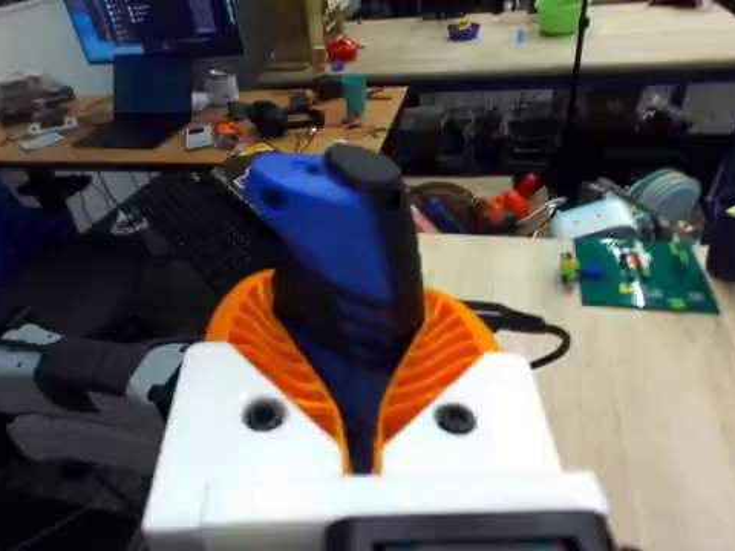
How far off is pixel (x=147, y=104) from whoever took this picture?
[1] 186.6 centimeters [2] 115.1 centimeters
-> 1
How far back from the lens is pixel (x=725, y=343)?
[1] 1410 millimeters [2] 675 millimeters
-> 2
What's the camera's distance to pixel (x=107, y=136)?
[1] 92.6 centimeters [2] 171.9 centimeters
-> 2
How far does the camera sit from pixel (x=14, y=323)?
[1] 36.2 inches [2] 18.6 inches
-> 2
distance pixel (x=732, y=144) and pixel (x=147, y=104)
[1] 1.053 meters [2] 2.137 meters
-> 2
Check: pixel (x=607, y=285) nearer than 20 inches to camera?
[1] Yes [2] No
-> 2
